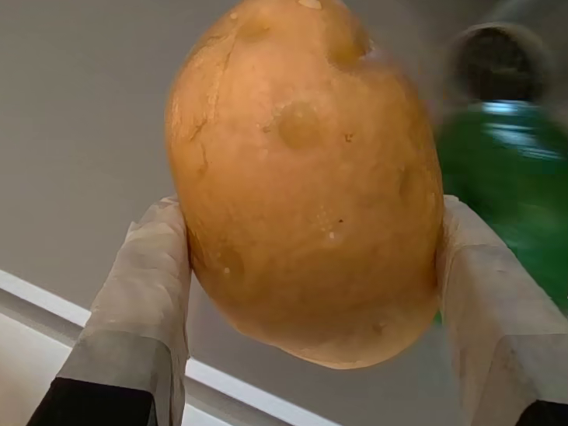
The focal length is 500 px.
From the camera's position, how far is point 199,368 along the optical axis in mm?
172

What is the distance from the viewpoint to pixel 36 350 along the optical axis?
241 mm

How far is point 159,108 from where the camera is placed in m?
0.250

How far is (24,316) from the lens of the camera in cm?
22.0

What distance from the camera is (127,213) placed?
0.684 ft
